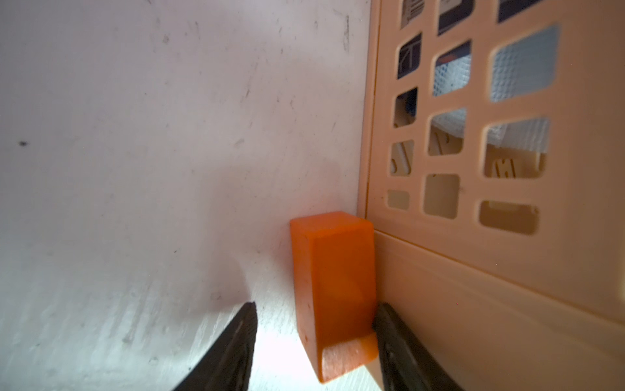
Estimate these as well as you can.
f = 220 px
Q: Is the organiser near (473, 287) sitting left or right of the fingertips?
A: Right
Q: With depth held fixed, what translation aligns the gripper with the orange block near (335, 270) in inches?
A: Right by 0.4 in and up by 0.8 in
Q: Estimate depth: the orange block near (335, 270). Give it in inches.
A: 3.5 in
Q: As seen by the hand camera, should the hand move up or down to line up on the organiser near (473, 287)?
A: Up
